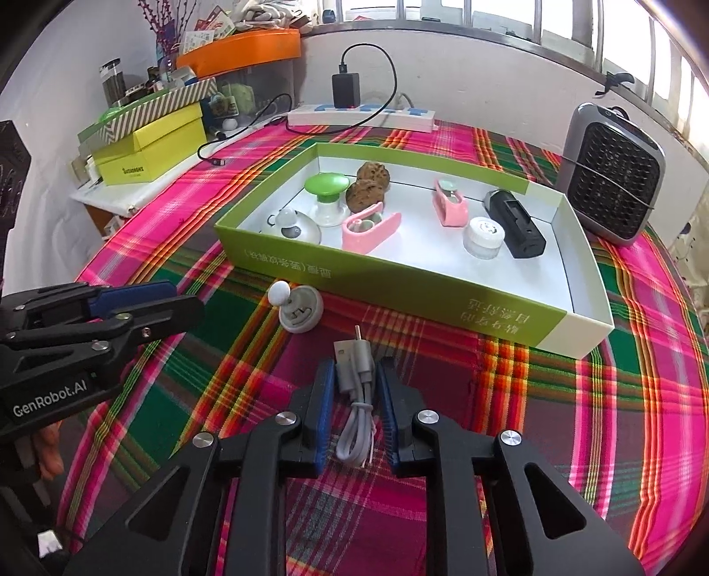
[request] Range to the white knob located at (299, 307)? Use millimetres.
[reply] 135 mm, roughly.
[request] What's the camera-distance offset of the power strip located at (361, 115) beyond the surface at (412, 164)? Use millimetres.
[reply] That's about 152 mm.
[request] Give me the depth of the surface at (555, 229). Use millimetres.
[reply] Depth: 187 mm.
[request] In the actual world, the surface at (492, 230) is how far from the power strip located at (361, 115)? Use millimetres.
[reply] About 330 mm apart.
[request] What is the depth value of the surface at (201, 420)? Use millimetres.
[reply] 112 mm.
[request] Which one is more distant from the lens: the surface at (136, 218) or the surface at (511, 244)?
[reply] Probably the surface at (136, 218).
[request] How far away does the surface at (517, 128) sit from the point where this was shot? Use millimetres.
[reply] Approximately 392 mm.
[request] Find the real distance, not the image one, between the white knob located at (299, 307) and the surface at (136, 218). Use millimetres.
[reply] Around 285 mm, point to point.
